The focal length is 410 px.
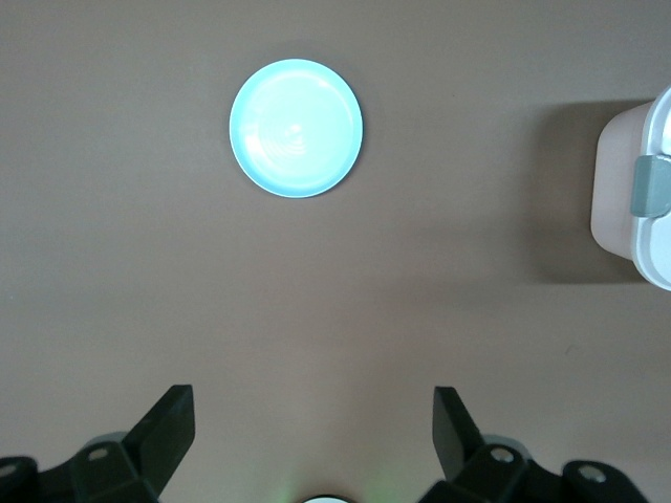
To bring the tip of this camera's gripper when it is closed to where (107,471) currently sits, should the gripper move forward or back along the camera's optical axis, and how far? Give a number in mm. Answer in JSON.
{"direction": "back", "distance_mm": 66}

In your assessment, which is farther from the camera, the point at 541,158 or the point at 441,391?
the point at 541,158

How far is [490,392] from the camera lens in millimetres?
639

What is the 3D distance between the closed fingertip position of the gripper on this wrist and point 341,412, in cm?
52.7

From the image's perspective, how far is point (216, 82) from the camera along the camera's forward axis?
568 millimetres

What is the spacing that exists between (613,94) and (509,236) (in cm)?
23.4

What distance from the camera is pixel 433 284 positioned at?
2.003 feet

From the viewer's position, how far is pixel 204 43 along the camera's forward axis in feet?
1.834

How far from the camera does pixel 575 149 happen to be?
0.566 metres

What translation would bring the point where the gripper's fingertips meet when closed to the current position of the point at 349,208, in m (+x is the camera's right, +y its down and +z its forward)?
(0.026, -0.132, 0.430)

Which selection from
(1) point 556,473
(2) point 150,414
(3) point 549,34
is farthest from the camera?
(1) point 556,473

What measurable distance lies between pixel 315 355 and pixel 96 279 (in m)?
0.361

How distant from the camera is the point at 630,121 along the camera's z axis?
48.3 cm

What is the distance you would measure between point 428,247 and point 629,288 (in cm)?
30.8

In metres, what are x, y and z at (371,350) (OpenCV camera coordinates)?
(0.051, 0.147, 0.634)

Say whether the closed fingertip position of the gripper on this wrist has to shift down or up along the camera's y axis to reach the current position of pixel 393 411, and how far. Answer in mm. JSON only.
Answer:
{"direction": "down", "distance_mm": 187}

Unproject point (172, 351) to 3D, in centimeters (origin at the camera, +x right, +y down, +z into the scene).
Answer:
(-26.6, 15.3, 64.7)

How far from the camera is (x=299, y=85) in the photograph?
1.824 feet

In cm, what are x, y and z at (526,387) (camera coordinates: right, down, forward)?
(29.6, 20.7, 63.5)

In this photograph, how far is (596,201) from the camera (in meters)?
0.563

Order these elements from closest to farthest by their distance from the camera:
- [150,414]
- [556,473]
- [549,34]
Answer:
[150,414] < [549,34] < [556,473]

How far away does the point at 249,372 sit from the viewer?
0.649 meters

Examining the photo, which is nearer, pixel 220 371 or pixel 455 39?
pixel 455 39

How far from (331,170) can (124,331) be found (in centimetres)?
41.7

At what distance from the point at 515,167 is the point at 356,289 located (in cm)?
28.8

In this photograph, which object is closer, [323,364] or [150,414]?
[150,414]

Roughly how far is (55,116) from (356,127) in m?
0.439
